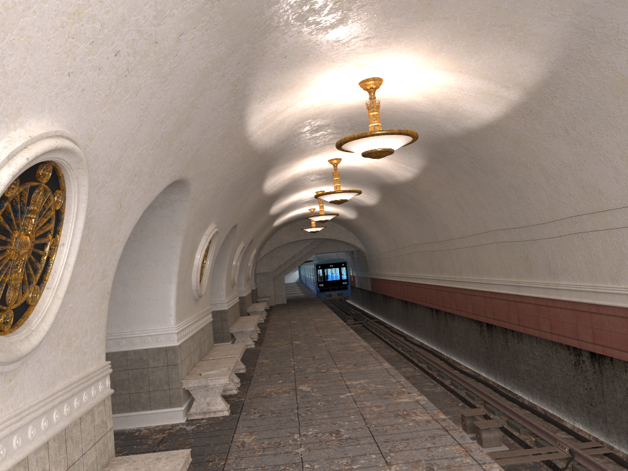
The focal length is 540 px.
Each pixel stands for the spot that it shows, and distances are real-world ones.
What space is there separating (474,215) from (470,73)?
4911mm

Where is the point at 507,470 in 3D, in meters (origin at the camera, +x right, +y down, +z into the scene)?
(2.60, 3.16, 7.32)

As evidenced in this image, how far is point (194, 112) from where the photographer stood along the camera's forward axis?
15.0 feet

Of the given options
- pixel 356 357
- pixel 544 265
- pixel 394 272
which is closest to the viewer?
pixel 544 265

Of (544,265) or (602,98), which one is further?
(544,265)

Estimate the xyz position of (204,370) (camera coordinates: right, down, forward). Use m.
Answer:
(-1.54, 1.90, 7.64)

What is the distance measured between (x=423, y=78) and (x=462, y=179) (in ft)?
12.0

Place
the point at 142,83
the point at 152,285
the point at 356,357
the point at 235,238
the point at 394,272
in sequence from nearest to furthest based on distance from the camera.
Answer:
1. the point at 142,83
2. the point at 152,285
3. the point at 356,357
4. the point at 235,238
5. the point at 394,272

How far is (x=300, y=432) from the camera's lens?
6047 mm

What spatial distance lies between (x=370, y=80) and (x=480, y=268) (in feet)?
20.4

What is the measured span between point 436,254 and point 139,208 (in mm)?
10926

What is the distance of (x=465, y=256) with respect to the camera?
1220 cm

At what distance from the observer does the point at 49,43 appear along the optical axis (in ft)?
7.61

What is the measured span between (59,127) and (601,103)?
505 cm

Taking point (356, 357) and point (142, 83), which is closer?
point (142, 83)

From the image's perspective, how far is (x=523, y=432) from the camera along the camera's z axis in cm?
832

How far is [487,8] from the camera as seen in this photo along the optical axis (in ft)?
15.7

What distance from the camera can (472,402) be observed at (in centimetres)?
1033

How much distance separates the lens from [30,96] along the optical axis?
7.85 ft

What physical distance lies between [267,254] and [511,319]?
17.4 m

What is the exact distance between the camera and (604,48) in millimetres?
4749

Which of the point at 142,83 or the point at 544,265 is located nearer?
the point at 142,83

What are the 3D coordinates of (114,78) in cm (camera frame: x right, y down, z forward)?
(-111, -87, 302)
